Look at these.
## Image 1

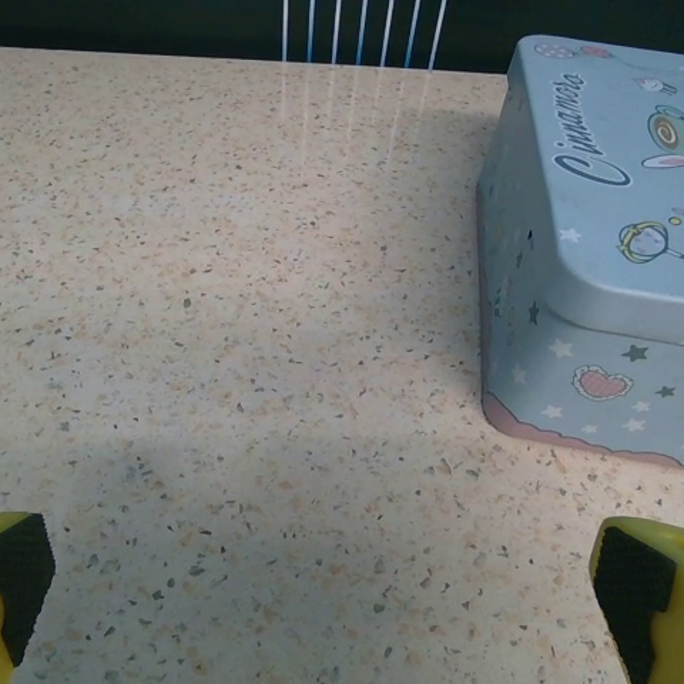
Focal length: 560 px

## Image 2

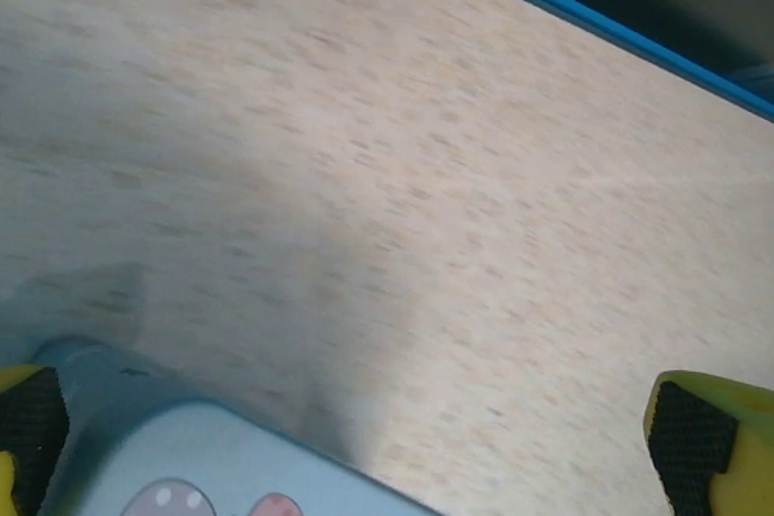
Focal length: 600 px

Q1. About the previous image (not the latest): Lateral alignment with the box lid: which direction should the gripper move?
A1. right

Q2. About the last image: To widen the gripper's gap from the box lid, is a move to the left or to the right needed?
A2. right

